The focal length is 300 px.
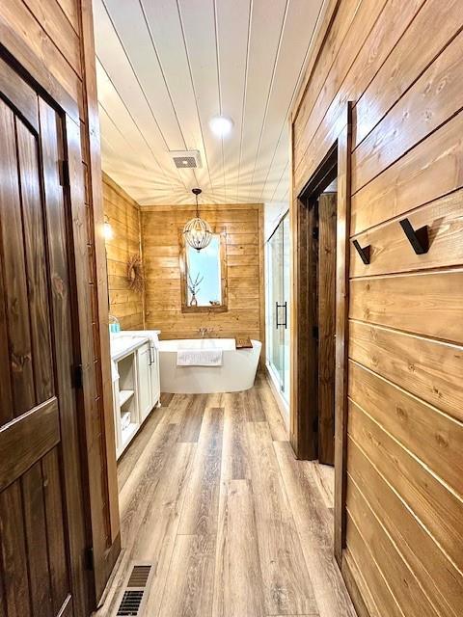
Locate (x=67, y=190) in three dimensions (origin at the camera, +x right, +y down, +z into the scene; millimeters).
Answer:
(-633, -455, 1152)

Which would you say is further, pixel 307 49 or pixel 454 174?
pixel 307 49

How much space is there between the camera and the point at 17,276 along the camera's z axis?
0.91m

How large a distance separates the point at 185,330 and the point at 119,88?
344 centimetres

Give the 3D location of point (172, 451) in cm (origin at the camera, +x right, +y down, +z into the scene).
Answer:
(-50, 121, 253)

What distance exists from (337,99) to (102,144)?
2.11 metres

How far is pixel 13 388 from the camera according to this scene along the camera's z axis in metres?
0.89

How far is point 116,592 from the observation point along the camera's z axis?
136 cm

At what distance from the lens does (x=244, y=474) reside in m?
2.19

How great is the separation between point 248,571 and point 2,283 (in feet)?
5.36

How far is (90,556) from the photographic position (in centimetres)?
127

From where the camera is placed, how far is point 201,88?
1941 mm

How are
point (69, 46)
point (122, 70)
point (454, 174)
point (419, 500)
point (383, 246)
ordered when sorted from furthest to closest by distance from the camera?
1. point (122, 70)
2. point (69, 46)
3. point (383, 246)
4. point (419, 500)
5. point (454, 174)

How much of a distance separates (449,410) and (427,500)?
0.90 feet

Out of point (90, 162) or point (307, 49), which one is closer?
point (90, 162)

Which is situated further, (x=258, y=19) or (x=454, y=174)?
(x=258, y=19)

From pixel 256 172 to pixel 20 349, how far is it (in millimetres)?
3103

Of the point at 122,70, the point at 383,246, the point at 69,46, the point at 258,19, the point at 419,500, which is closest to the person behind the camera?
the point at 419,500

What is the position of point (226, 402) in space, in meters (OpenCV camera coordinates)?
(-0.06, 1.14, 3.62)

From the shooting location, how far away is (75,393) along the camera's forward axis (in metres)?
1.22

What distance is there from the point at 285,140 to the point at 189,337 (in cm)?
319

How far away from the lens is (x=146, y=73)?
1.80 m

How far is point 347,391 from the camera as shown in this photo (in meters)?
1.32
